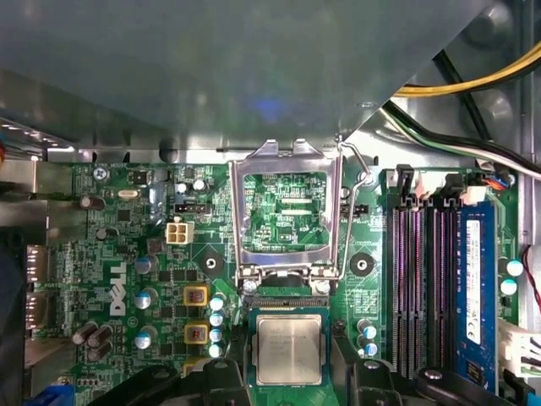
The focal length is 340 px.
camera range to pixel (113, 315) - 16.5 cm
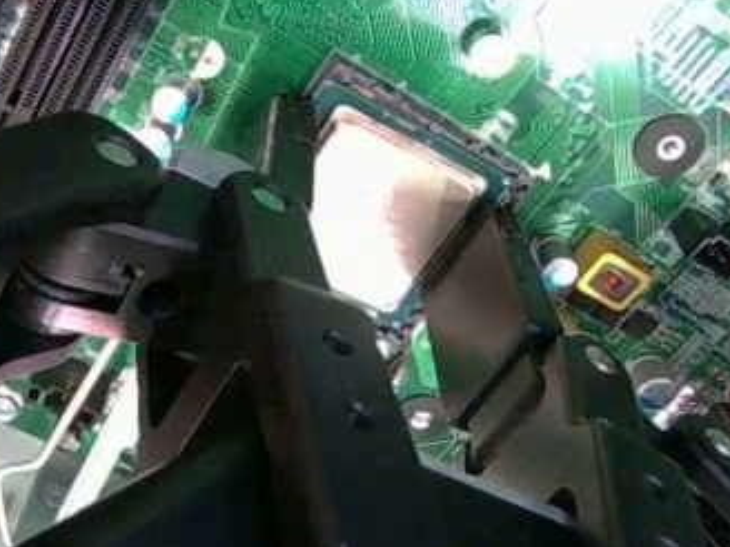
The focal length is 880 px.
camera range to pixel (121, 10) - 13.6 cm
